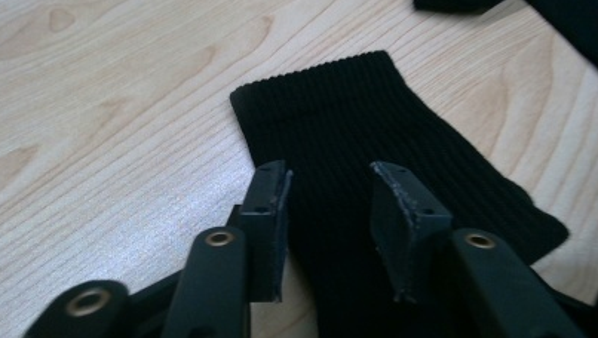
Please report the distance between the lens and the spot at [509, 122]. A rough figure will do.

6 inches

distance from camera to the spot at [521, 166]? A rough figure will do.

5 inches

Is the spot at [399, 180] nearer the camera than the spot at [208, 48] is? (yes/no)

Yes

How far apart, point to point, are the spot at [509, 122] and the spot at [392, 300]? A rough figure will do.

4 inches

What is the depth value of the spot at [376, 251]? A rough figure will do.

4 inches

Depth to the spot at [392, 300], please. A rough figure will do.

4 inches

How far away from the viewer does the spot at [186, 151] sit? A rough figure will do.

5 inches

